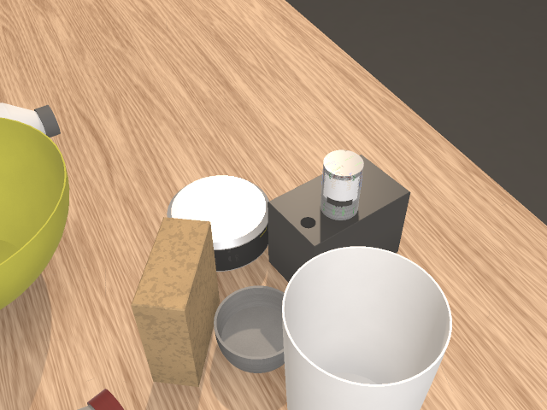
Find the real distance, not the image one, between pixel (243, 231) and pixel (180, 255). about 98 millimetres
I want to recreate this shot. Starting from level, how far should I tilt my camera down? about 45°
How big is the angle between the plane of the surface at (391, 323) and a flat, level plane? about 88°
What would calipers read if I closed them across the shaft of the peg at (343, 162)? about 28 millimetres
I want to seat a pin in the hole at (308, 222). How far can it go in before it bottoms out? about 10 millimetres
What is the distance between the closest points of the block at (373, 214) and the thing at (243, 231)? about 7 millimetres
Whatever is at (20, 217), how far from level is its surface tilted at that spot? about 46°
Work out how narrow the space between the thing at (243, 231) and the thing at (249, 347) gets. about 35 millimetres
